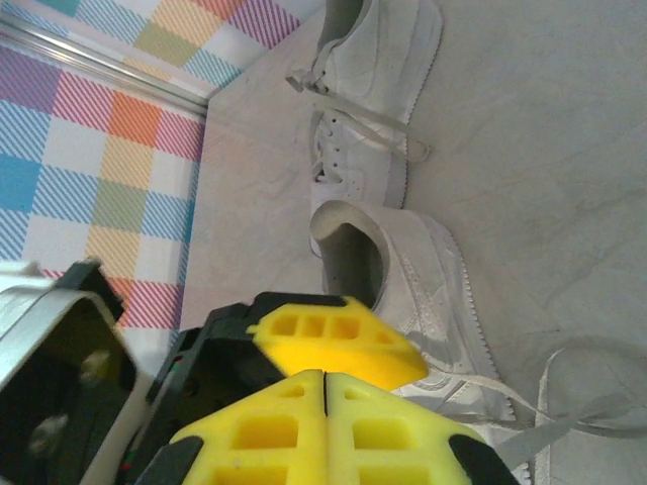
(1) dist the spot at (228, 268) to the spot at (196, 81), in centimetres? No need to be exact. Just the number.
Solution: 40
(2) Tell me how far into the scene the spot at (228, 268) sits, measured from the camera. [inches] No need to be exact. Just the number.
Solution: 24
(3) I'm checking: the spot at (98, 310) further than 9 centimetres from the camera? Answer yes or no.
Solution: Yes.
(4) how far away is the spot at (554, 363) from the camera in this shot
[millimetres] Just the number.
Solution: 260
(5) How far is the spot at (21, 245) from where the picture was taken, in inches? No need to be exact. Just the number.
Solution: 25
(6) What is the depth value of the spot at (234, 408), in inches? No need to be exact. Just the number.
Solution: 3
